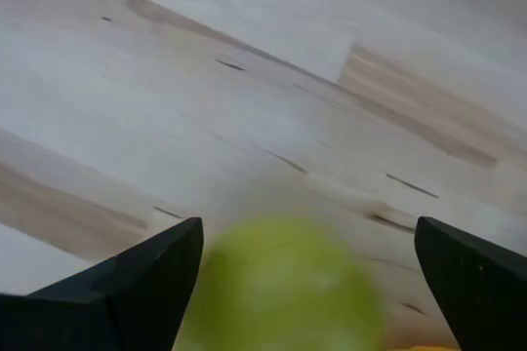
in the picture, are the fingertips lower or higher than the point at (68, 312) higher
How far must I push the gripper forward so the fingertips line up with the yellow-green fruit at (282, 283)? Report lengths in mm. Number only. 28
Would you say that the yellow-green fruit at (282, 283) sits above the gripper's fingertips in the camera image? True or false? false
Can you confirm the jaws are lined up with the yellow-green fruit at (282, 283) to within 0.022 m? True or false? false
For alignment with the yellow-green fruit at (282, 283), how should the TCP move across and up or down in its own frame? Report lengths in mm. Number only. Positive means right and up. (-8, -45)
